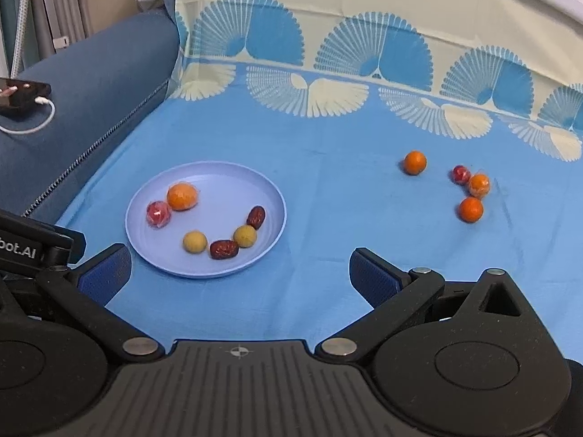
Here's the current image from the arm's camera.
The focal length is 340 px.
the pale blue plate physical width:
20 centimetres
the pale blue plate located at (229, 189) to the red fruit located at (460, 175) straight line:
37 centimetres
the pale blue plate z-depth:
47 centimetres
